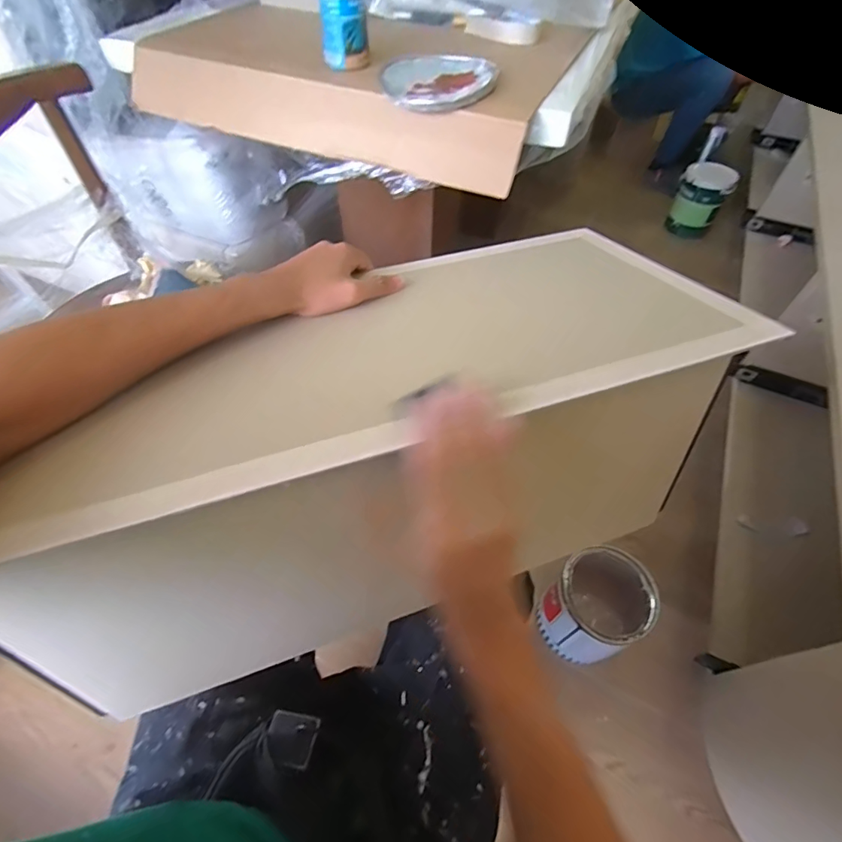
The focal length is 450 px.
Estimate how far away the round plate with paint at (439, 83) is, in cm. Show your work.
Opposite edges: (379, 81), (497, 81)
True size ≈ 15.7 cm
Size in the image = 497 - 379 = 118 px
Distance from the camera = focal length × true size / size in the image = 450 × 15.7 / 118 = 59.9 cm
